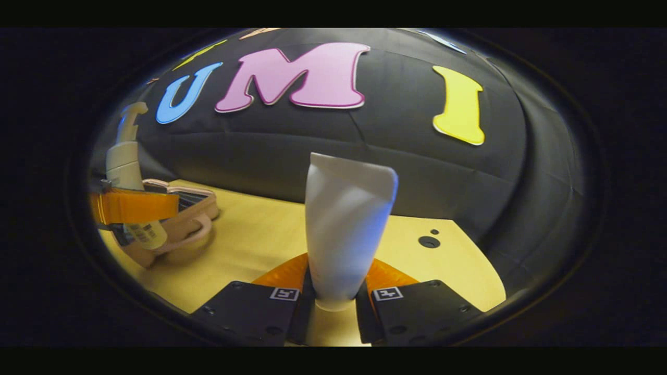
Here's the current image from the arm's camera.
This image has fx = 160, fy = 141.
Operator: If you measured from the camera, how much farther would the spot at [282, 147] be than the spot at [217, 249] (m)?
Robot: 0.150 m.
Operator: how far away is the spot at [349, 157] from the camera in this shot
(Unit: m)
Robot: 0.359 m.
Operator: Which is the more faraway one, the spot at [387, 239] or the spot at [419, 266]?
Robot: The spot at [387, 239].
Operator: depth of the spot at [432, 221]
(Unit: m)
Robot: 0.419 m.
Operator: How far from the camera would you say the spot at [391, 110] is (m)?
Robot: 0.279 m.
Operator: Distance between the spot at [387, 239] and the spot at [419, 266] please
(Unit: m)
Robot: 0.103 m.
